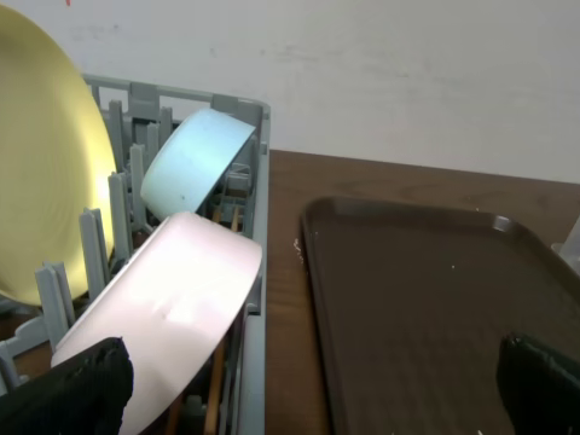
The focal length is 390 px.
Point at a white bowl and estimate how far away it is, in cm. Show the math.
Location: (169, 302)
Opposite edges: (116, 275), (209, 356)
Size in pixels = sqrt((209 - 116)**2 + (356 - 275)**2) = 123 px
True size ~ 5.4 cm
Depth = focal length * true size / size in pixels = 390 * 5.4 / 123 = 17.1 cm
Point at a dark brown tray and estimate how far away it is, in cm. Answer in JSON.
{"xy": [435, 278], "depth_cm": 39.7}
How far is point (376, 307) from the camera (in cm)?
34.5
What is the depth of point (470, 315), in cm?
35.8
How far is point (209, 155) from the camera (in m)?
0.30
